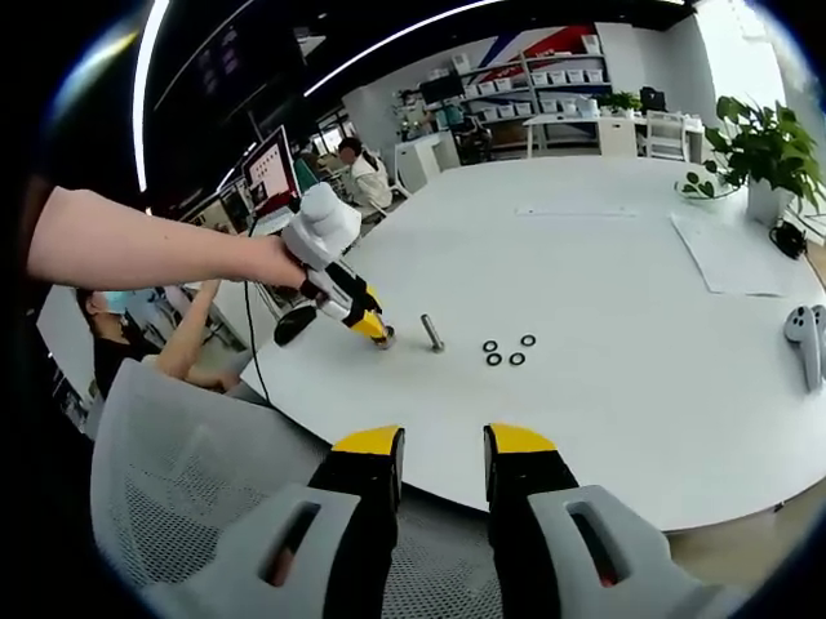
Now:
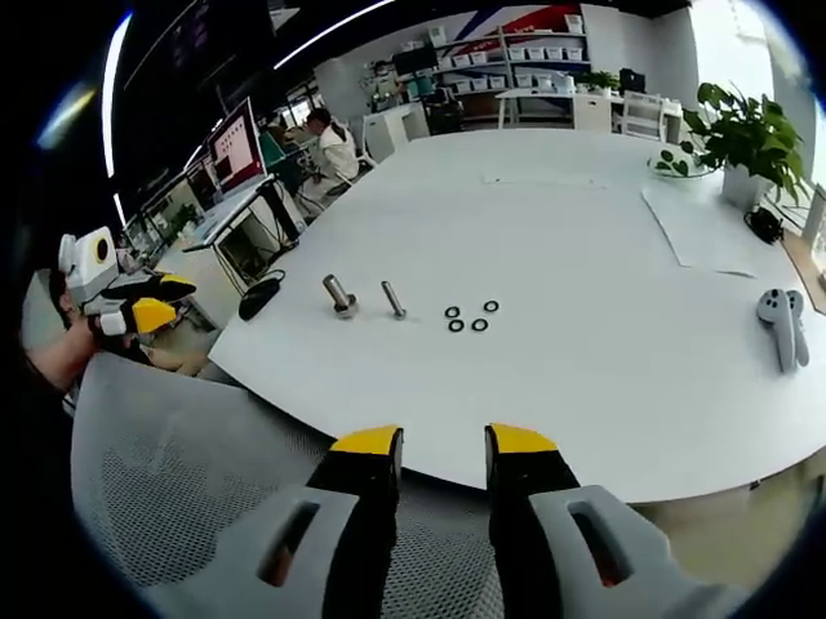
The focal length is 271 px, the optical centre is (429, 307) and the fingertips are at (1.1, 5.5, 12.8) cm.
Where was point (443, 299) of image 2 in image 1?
[481, 333]
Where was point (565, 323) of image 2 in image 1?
[600, 354]
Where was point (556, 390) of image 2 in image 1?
[590, 421]
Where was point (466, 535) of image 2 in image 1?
[475, 558]
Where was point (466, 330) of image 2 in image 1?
[503, 364]
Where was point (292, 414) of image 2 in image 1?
[320, 436]
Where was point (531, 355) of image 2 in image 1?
[566, 388]
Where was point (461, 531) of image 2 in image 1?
[470, 554]
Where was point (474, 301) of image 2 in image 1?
[511, 335]
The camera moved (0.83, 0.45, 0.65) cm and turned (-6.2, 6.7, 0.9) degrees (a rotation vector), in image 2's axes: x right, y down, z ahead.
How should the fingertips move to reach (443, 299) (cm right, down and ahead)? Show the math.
Same point in image 1: (481, 333)
Lens distortion: small
With the camera's turn undone = (481, 333) rotated by (6.2, -6.7, -0.9) degrees = (449, 303)
Disparity in x = 449 - 443 = 6 px, too small to triangulate
Estimated depth ≈ 36.5 cm
Right of the camera = (x - centre x) * depth / focal length = (443 - 429) * 36.5 / 271 = 1.9 cm
Down from the camera = (y - centre y) * depth / focal length = (299 - 307) * 36.5 / 271 = -1.1 cm
From the fingertips = (right, down, depth) - fingertips = (1.9, -1.1, 36.5) - (1.1, 5.5, 12.8) = (0.8, -6.6, 23.7) cm
If I closed now, would that point be between the fingertips? no
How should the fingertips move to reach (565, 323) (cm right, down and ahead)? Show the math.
Same point in image 1: (600, 354)
Lens distortion: too large to triangulate
Estimated depth ≈ 28.8 cm
Right of the camera ≈ 15.9 cm
Down from the camera ≈ 1.9 cm
From the fingertips = (right, down, depth) - fingertips = (15.9, 1.9, 28.8) - (1.1, 5.5, 12.8) = (14.8, -3.6, 16.0) cm
If I closed now, would that point be between the fingertips? no
